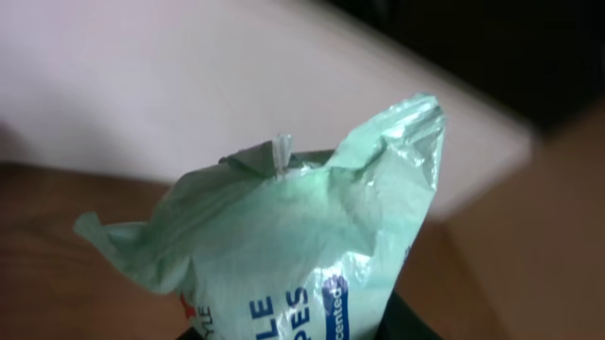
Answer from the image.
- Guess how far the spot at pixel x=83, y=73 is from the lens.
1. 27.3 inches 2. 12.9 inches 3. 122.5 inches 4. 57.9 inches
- 2. 12.9 inches
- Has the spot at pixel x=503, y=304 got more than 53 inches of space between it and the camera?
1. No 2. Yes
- 1. No
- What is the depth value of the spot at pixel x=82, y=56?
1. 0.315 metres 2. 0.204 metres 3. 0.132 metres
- 1. 0.315 metres
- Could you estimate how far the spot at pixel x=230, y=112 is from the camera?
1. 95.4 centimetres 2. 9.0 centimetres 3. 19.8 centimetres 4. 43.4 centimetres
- 4. 43.4 centimetres
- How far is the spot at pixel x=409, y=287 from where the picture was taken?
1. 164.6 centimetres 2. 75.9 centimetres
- 2. 75.9 centimetres
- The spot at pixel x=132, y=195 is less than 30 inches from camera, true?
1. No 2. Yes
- 2. Yes
